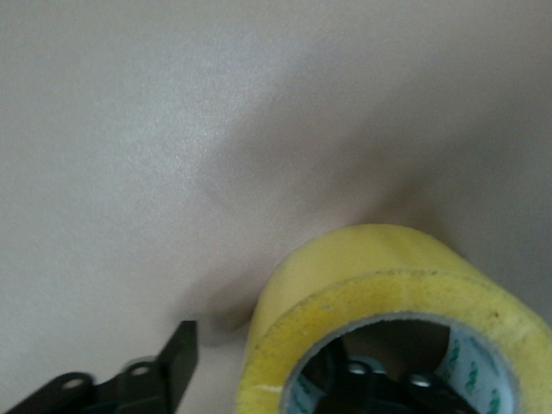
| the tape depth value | 10 centimetres |
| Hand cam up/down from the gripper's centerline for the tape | Up |
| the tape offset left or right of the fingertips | Right: 4 centimetres |
